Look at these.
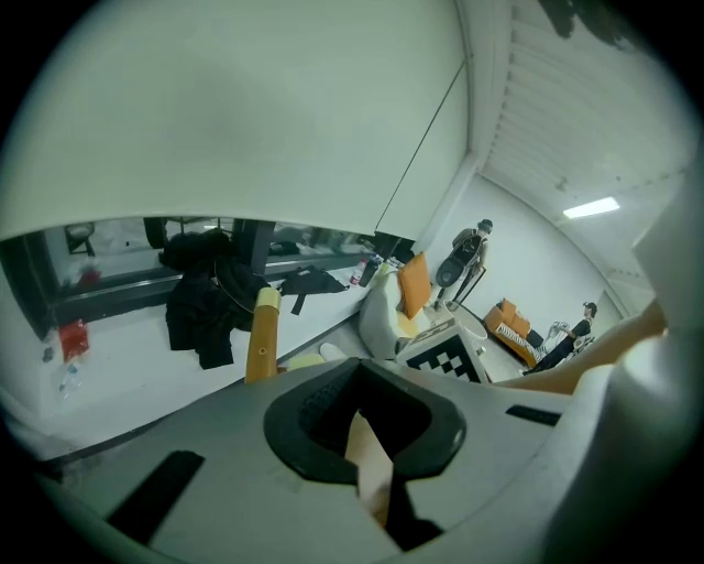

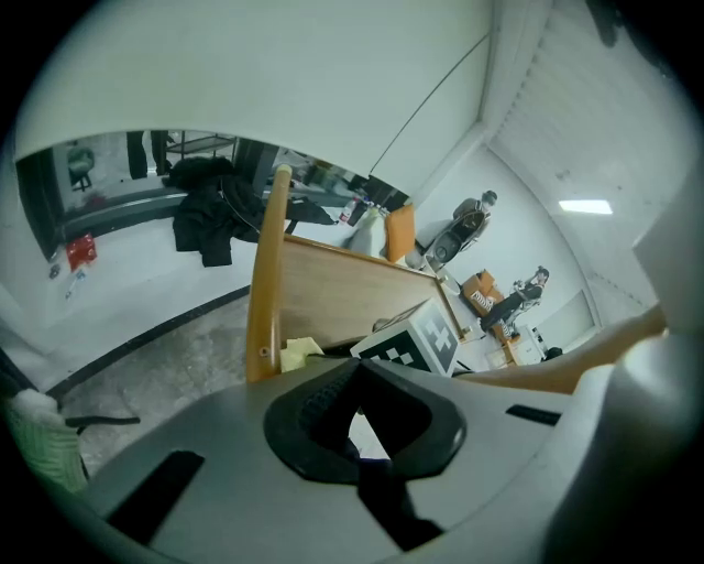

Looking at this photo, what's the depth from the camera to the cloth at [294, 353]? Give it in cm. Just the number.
22.7
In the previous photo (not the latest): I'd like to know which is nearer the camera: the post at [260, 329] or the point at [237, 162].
post at [260, 329]
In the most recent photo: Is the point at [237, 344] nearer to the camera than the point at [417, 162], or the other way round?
point at [237, 344]
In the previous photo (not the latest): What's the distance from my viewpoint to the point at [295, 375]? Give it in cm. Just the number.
8.2
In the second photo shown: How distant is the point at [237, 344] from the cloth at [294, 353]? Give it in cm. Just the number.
66.4
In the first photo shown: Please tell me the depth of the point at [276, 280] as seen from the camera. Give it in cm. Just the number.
82.3
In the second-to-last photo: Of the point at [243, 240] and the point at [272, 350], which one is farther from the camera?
point at [243, 240]
